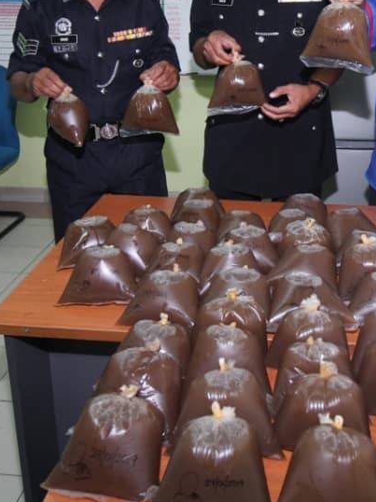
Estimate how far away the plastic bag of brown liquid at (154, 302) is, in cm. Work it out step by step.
Edges: (125, 308), (198, 308)
Physical size ≈ 14.2 cm
Apparent size = 198 − 125 = 73 px
Focal length ≈ 610 px
Distance from the camera = focal length × physical size / apparent size = 610 × 14.2 / 73 = 118.7 cm
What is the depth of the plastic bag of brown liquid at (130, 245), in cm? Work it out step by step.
Edges: (114, 228), (151, 264)
Physical size ≈ 11.8 cm
Apparent size = √((151 − 114)² + (264 − 228)²) = 52 px
Distance from the camera = focal length × physical size / apparent size = 610 × 11.8 / 52 = 138.4 cm
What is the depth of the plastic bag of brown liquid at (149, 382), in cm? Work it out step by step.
Edges: (104, 367), (178, 411)
Physical size ≈ 13.2 cm
Apparent size = √((178 − 104)² + (411 − 367)²) = 86 px
Distance from the camera = focal length × physical size / apparent size = 610 × 13.2 / 86 = 93.6 cm
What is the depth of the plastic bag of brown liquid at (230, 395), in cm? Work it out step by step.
Edges: (172, 442), (278, 442)
Physical size ≈ 15.2 cm
Apparent size = 278 − 172 = 106 px
Distance from the camera = focal length × physical size / apparent size = 610 × 15.2 / 106 = 87.5 cm
